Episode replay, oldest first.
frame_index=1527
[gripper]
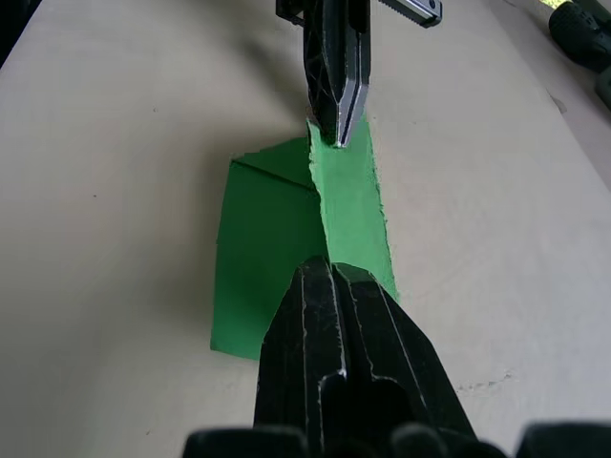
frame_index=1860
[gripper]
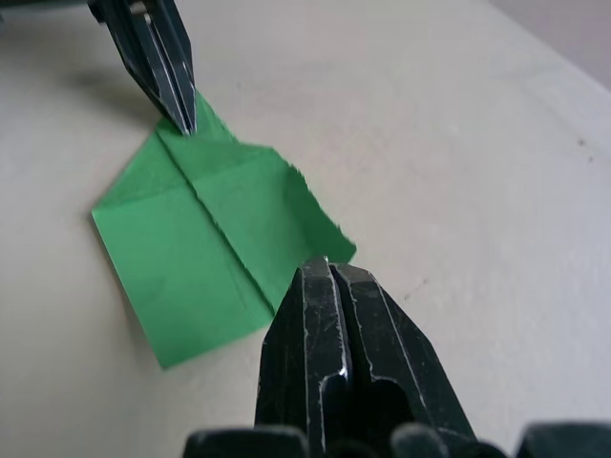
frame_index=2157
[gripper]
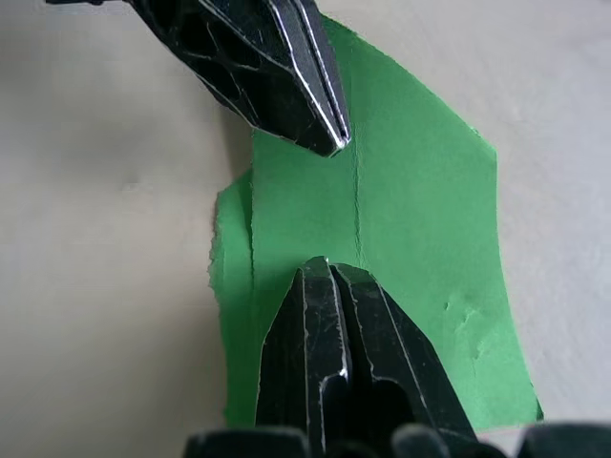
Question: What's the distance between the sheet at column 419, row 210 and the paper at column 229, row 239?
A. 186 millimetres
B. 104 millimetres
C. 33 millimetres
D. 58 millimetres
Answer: D. 58 millimetres

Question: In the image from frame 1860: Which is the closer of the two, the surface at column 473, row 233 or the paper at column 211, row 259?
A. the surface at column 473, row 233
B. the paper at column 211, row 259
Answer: B. the paper at column 211, row 259

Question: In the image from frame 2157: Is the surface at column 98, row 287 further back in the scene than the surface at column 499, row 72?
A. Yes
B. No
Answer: B. No

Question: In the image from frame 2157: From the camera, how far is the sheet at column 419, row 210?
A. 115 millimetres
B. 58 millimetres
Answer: A. 115 millimetres

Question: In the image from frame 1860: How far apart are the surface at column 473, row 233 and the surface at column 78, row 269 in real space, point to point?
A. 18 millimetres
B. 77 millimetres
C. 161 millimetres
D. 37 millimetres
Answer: C. 161 millimetres

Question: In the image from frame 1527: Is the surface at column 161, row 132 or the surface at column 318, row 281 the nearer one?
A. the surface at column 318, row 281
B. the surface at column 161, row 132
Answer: A. the surface at column 318, row 281

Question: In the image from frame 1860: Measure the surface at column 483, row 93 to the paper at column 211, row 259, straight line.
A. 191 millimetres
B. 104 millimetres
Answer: A. 191 millimetres

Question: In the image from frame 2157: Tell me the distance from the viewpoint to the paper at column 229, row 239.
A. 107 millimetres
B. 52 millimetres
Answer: A. 107 millimetres

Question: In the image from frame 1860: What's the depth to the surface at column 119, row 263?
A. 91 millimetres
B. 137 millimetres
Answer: B. 137 millimetres

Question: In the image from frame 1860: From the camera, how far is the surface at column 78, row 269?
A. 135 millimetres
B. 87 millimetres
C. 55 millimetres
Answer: A. 135 millimetres

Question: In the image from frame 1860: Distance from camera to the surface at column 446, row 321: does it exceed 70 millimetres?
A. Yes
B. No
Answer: A. Yes

